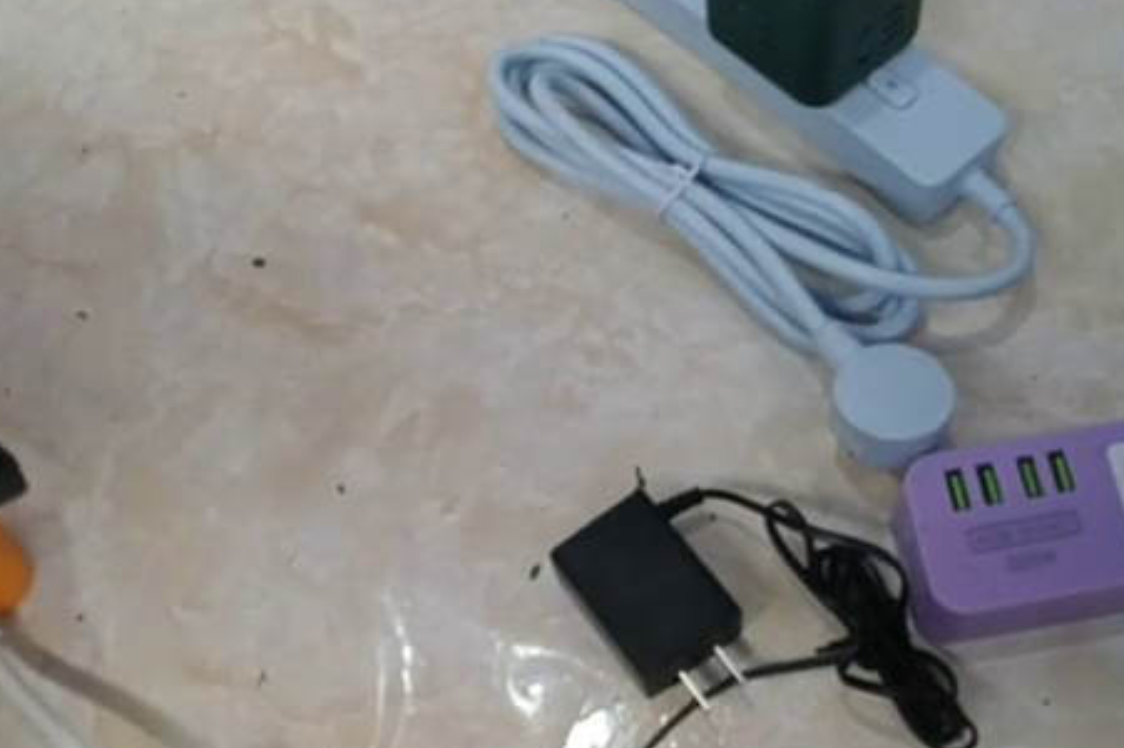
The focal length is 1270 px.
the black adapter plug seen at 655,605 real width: 0.035m
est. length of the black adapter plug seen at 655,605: 0.052m
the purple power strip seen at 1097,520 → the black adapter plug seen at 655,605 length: 0.129m
